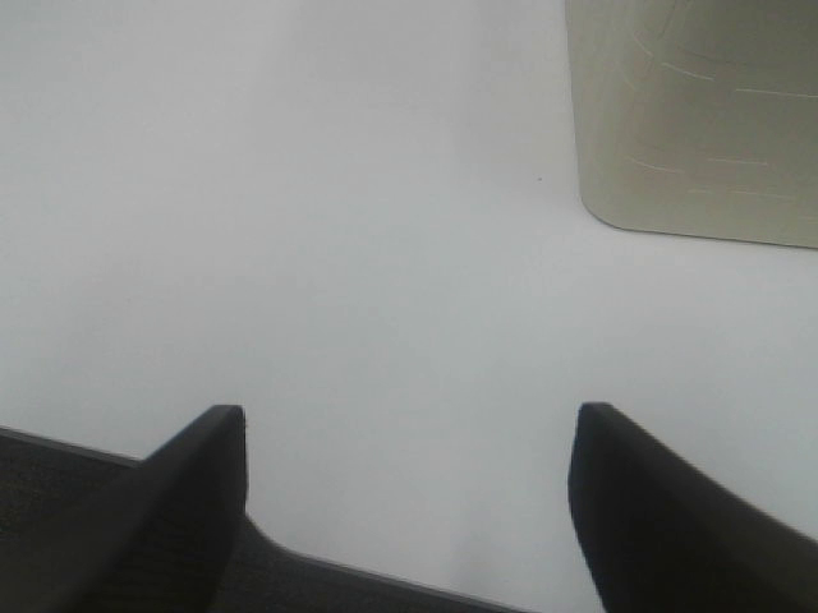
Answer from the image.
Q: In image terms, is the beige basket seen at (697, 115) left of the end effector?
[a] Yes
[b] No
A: b
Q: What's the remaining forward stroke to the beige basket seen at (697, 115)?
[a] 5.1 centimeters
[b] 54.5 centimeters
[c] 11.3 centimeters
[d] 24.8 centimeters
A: d
